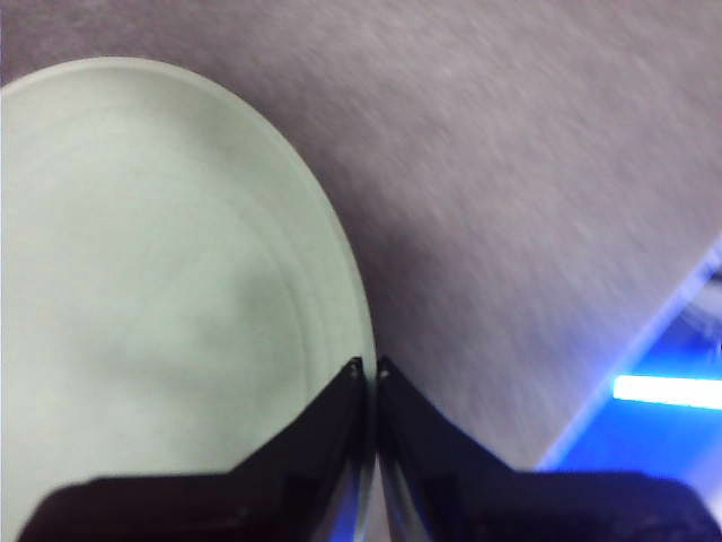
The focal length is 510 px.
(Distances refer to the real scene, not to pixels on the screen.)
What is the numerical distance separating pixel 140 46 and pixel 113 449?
154mm

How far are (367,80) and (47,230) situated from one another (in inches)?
5.00

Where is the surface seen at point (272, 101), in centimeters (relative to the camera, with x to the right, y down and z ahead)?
(-3.8, -6.7, 20.2)

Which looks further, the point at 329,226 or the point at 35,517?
the point at 329,226

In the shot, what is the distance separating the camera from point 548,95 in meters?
0.194

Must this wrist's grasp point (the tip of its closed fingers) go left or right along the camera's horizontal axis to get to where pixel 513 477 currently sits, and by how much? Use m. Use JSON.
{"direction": "right", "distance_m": 0.016}

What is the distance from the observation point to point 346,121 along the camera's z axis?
0.200 meters

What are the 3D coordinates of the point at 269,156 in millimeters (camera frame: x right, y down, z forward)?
(-28, -33, 145)

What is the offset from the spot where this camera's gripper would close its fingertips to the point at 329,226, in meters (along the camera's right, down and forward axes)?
(-0.010, -0.039, 0.003)

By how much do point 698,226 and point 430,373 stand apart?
0.359ft

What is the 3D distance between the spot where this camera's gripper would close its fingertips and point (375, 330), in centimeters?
5.8

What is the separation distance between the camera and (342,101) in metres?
0.201

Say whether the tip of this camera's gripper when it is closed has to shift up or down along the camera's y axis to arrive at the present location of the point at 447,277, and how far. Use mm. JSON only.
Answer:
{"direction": "up", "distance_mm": 25}

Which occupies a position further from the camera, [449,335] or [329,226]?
[449,335]

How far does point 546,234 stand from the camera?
18.9 centimetres

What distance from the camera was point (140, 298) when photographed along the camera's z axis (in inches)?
6.95

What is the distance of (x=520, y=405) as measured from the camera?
7.21 inches

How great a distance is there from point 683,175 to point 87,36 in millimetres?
237

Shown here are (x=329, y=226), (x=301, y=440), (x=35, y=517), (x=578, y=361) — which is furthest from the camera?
(x=578, y=361)

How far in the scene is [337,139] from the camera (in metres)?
0.199

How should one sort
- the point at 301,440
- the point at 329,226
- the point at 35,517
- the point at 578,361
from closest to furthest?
the point at 35,517
the point at 301,440
the point at 329,226
the point at 578,361

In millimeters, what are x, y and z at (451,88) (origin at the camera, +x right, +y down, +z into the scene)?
(32, -70, 197)

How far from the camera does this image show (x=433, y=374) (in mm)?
187

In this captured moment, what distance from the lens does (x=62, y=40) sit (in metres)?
0.210

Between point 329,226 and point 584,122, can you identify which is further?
point 584,122

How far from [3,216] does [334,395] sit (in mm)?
140

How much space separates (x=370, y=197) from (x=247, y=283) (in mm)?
59
